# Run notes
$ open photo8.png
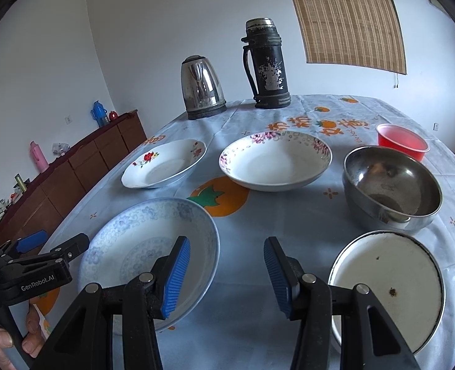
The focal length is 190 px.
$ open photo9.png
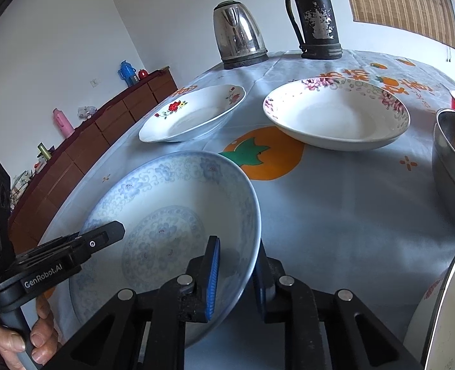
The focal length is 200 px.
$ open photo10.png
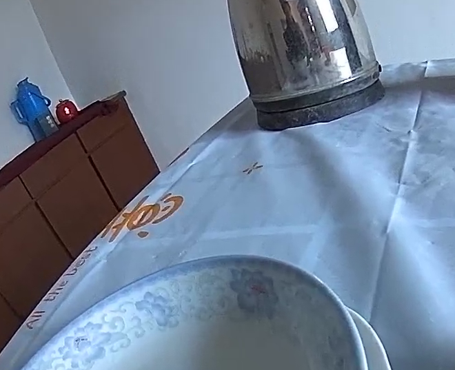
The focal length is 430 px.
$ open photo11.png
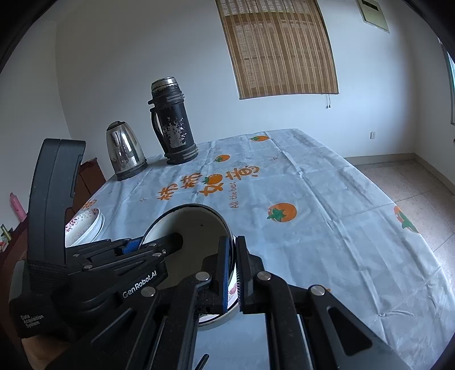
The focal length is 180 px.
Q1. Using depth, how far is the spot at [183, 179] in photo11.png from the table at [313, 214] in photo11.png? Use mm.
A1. approximately 369 mm

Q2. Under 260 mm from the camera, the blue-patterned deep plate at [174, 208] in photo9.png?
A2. yes

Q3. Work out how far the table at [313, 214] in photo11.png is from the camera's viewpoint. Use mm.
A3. approximately 285 mm

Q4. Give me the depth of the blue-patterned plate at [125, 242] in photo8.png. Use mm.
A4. approximately 219 mm

